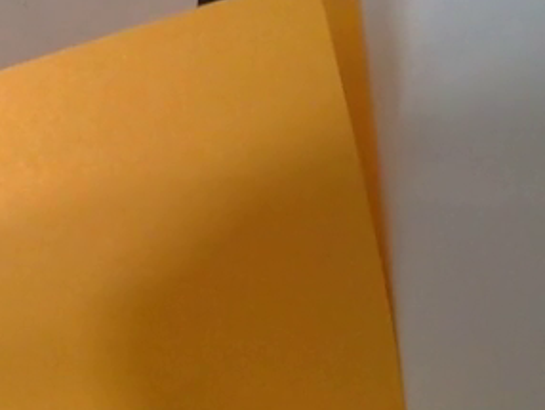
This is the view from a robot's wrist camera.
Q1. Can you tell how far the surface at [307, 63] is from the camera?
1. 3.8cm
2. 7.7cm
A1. 2.

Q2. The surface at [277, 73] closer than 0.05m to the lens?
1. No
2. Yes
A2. 1.

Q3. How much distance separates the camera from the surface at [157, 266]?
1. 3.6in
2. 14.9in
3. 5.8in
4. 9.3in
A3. 1.

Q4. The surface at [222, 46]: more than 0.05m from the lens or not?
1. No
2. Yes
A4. 2.

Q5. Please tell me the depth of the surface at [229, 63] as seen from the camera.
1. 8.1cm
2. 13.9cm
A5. 1.

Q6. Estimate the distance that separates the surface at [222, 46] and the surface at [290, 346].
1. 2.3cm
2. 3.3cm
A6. 2.

